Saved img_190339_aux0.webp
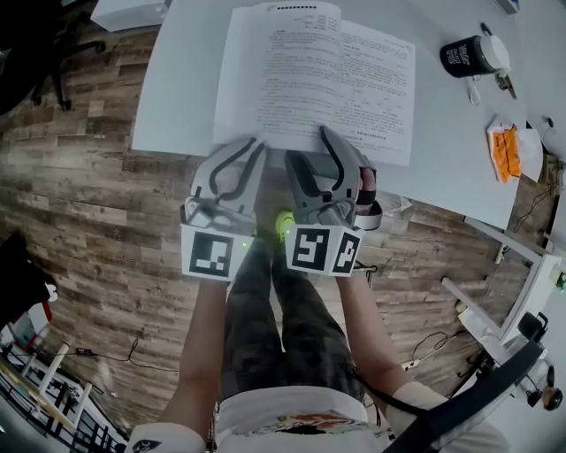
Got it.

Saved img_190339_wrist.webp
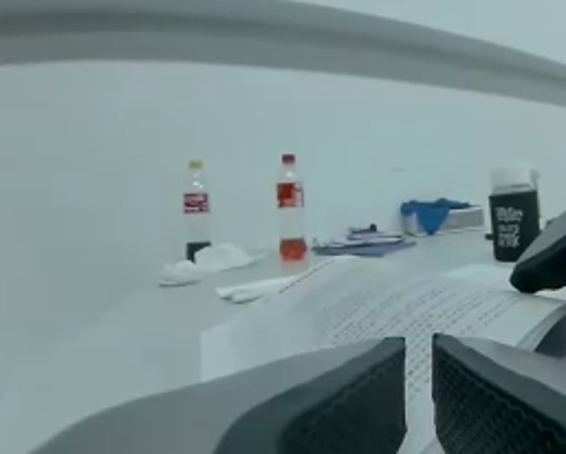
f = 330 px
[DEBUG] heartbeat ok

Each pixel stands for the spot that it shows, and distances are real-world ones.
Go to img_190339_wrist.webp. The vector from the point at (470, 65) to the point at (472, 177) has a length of 47 centimetres.
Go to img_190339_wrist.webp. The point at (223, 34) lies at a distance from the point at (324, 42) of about 32 centimetres.
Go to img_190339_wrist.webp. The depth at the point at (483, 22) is 94 centimetres.
